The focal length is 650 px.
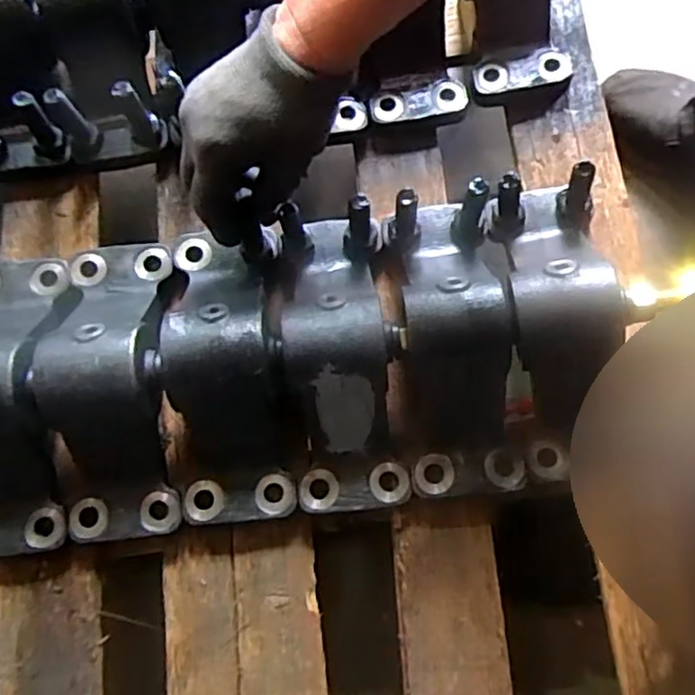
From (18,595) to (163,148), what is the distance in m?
0.365

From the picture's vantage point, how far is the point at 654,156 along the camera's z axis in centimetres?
63.3

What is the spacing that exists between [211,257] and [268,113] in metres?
0.155

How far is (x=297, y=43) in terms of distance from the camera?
37.1 centimetres

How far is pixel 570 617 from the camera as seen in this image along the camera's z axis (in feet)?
1.900

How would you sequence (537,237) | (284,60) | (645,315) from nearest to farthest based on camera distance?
(284,60), (645,315), (537,237)

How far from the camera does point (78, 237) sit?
1.775 ft

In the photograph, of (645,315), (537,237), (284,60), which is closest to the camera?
(284,60)

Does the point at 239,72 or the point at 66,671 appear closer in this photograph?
the point at 239,72

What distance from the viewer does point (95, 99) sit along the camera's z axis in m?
0.574

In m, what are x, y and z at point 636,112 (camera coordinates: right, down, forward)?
(0.284, -0.230, 0.635)

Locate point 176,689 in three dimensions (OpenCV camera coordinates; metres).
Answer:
(-0.121, 0.243, 0.460)

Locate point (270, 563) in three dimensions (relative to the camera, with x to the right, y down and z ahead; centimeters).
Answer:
(-5.7, 16.0, 47.9)

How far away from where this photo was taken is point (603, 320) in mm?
443

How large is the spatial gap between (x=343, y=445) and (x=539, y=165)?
285 mm

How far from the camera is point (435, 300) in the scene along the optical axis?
1.423ft

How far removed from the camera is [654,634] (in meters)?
0.442

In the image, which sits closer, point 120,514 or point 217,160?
point 217,160

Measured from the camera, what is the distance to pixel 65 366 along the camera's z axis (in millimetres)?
424

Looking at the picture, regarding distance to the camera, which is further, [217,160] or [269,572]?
[269,572]

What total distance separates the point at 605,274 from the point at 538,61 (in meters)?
0.220

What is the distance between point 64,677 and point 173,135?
1.375 feet

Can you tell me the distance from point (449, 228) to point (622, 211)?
0.141 meters
